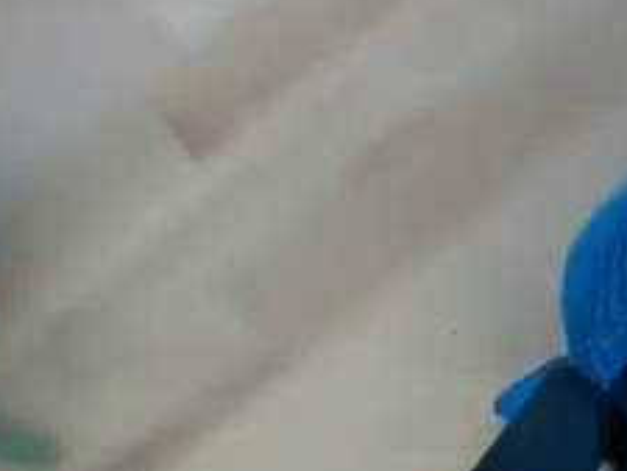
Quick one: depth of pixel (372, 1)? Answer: Approximately 40 cm
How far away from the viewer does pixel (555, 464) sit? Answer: Approximately 8 cm
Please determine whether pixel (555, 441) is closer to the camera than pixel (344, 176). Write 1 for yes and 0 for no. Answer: 1
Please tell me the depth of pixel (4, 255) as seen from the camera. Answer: Approximately 41 cm
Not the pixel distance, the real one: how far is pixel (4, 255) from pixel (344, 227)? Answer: Approximately 14 cm
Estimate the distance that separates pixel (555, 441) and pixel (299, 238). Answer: Approximately 31 cm
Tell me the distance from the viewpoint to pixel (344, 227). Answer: Approximately 38 cm
